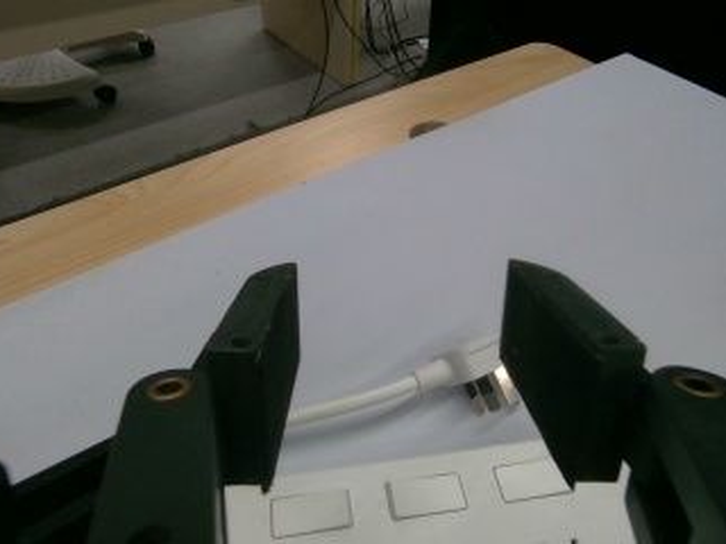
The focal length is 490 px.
What is the direct line distance between the plug at (484, 379) and the strip at (416, 499)? I need it in centimeters.
6.6 cm.
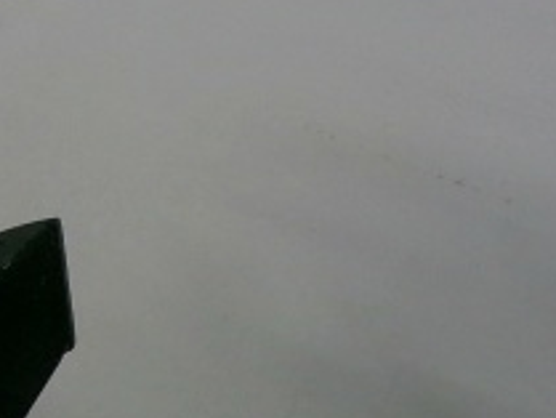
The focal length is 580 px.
What is the direct line distance between pixel (11, 115) and pixel (14, 107)? I need it in centimeters.
0.4 cm.
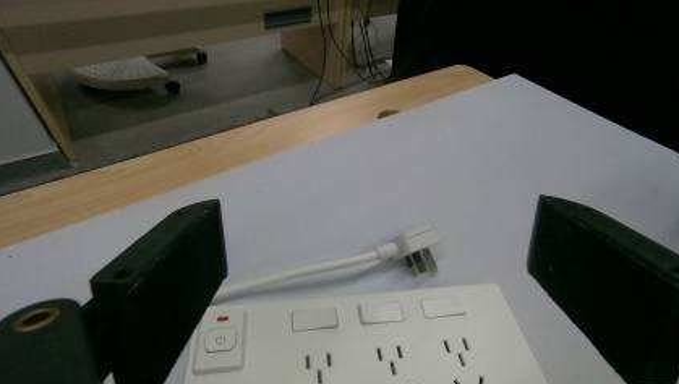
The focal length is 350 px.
What is the direct line distance between the plug at (414, 243) and pixel (396, 366)? I need it in centimeters.
9.1 cm.
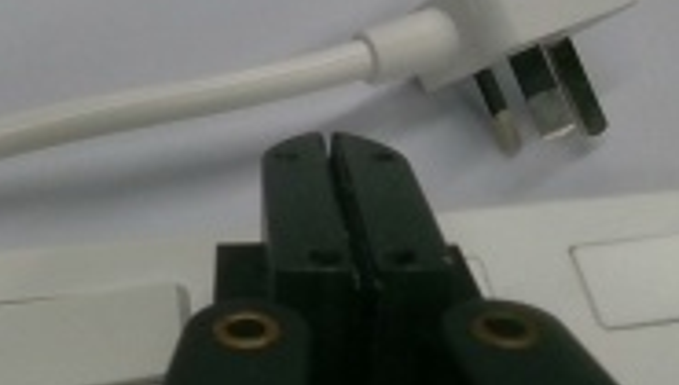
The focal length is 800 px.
What is the direct line distance between the three-pin plug at (541, 31) and pixel (178, 298)? I need it in centimeters.
8.0 cm.
